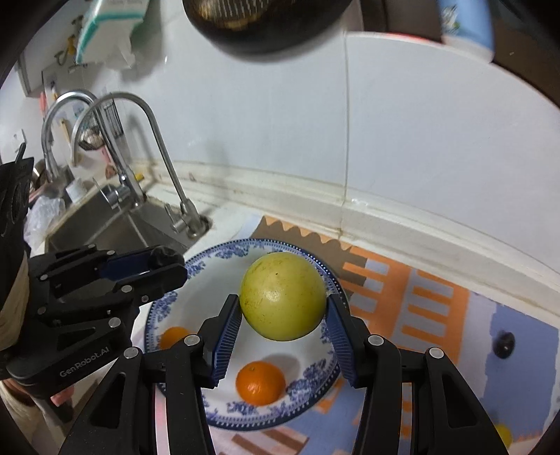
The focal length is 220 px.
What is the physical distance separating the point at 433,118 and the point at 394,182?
0.294 feet

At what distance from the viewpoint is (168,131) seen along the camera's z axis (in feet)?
1.20

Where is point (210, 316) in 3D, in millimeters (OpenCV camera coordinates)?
(-79, 82, 215)

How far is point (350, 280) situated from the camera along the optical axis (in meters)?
0.23

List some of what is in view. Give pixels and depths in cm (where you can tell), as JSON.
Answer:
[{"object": "plate", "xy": [201, 303], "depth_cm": 22.6}, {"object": "yellow fruit", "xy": [502, 434]}, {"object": "large yellow-green round fruit", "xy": [282, 296], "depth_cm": 10.1}, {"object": "patterned mat", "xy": [431, 305], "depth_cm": 19.0}]

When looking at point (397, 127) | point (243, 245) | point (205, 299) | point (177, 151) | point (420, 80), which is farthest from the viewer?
point (177, 151)

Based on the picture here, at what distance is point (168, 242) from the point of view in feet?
1.13

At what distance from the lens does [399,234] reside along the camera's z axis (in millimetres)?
237

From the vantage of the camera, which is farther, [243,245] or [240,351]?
[243,245]

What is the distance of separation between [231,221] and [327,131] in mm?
199

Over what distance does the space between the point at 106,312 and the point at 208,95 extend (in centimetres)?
31.4

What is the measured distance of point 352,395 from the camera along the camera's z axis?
0.14 metres

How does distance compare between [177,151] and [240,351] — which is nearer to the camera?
[240,351]

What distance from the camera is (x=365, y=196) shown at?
0.25 m

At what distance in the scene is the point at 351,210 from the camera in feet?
0.85

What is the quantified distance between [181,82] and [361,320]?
1.320ft

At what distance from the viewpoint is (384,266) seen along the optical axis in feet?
0.77

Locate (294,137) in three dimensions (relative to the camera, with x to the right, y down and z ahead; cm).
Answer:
(1.4, -12.8, 24.5)
